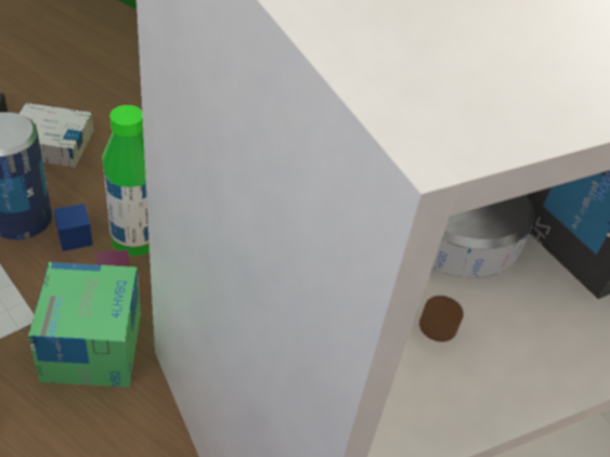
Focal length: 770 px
Question: So how far away from us is the box at [86, 325] in this picture in cm? Leave out the unit.
Answer: 63.6

Question: So how far away from us is the cube at [73, 226] in this picture in cm? Leave out the unit.
Answer: 76.6

Question: So how far away from us is the can at [11, 174] in this picture in cm? Leave out the unit.
Answer: 72.1

Question: So how far away from us is the spot at pixel [180, 86] in this picture in cm? Leave out the unit.
Answer: 42.0

Question: So how far away from us is the spot at pixel [166, 367] in this picture in cm? Leave out the unit.
Answer: 67.5

